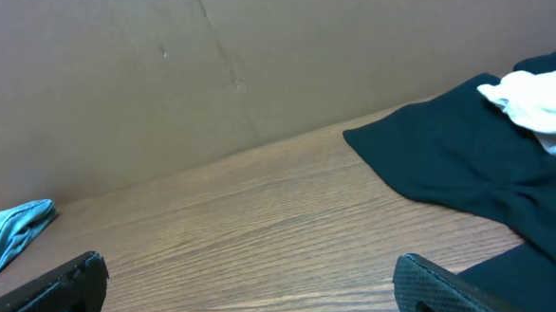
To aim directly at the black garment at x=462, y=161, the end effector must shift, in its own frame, down.
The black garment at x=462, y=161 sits 37.5 cm from the gripper's fingertips.
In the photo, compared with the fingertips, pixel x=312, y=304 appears lower.
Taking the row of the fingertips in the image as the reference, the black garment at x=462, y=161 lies above it.
